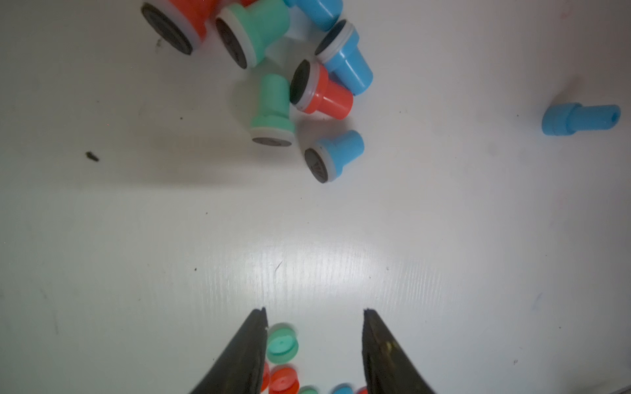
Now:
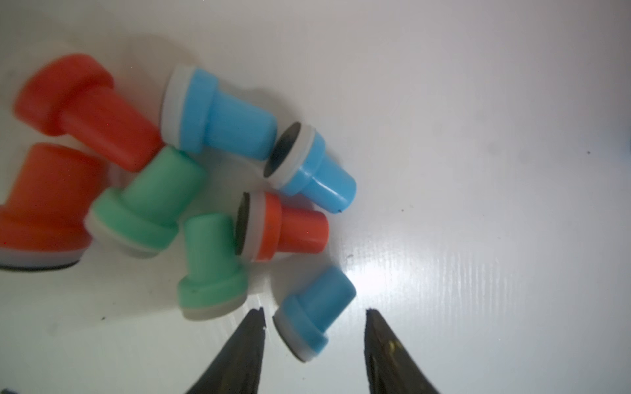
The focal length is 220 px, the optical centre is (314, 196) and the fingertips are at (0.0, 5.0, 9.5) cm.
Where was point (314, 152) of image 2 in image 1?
[350, 41]
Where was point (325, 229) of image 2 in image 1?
[350, 100]
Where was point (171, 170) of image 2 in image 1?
[277, 8]
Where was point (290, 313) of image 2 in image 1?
[324, 142]
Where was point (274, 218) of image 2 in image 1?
[323, 82]
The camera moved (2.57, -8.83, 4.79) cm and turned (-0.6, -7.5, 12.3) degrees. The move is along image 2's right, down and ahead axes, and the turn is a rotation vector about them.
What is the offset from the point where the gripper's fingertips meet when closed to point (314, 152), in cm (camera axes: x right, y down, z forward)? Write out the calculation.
In image 1: (350, 41)
Lens distortion: small, but non-square pixels can throw off triangulation
Depth ≈ 7.7 cm
Right of the camera = (x - centre x) · depth / focal length = (314 - 314) · 7.7 / 220 = 0.0 cm
Down from the camera = (y - centre y) · depth / focal length = (152 - 196) · 7.7 / 220 = -1.5 cm
Offset = (right, down, depth) - fingertips = (0.0, -1.5, 7.7) - (0.0, 5.0, 9.5) = (0.0, -6.5, -1.8) cm
Would closing now pinch that exact spot? no
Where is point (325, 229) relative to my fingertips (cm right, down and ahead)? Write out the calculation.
In image 1: (350, 100)
Lens distortion: small
With the camera's turn undone = (350, 100) rotated by (0.6, 7.5, -12.3) degrees = (358, 86)
Disparity in y = 86 - 229 = -143 px
Pixels from centre = 86 - 196 = -110 px
Depth = (focal length · move down - pixels from centre · move ahead) / disparity = (220 · (-8.83) - (-110) · 4.79) / (-143) = (-1942.6 - (-526.9)) / (-143) = -1415.7 / (-143) = 9.9 cm
Right of the camera = (x - centre x) · depth / focal length = (325 - 314) · 9.9 / 220 = 0.5 cm
Down from the camera = (y - centre y) · depth / focal length = (229 - 196) · 9.9 / 220 = 1.5 cm
Offset = (right, down, depth) - fingertips = (0.5, 1.5, 9.9) - (0.0, 5.0, 9.5) = (0.5, -3.5, 0.4) cm
Would closing now pinch that exact spot? no
